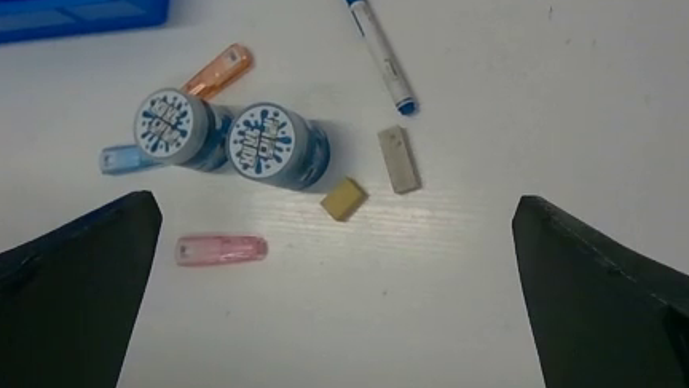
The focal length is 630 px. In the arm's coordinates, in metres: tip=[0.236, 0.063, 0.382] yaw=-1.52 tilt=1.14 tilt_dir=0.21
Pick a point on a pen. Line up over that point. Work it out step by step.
Pen: at (369, 27)
Spot straight below the gripper: (513, 260)
Error right in the image: about -0.110 m
Error up in the image: about 0.199 m
Image right, in the arm's axes = (cos(yaw), sin(yaw)) = (cos(-1.52), sin(-1.52)) = (0.051, -0.999)
Image up, in the arm's axes = (-sin(yaw), cos(yaw)) = (0.999, 0.051)
Move = error right * image right + error up * image up = -0.110 * (0.051, -0.999) + 0.199 * (0.999, 0.051) = (0.193, 0.120) m
Goal = tip + move = (0.236, 0.063) + (0.193, 0.120) = (0.429, 0.183) m
Length of the move = sqrt(0.193^2 + 0.120^2) = 0.227 m
Lined up already (within 0.02 m)? 0.227 >= 0.02, so no
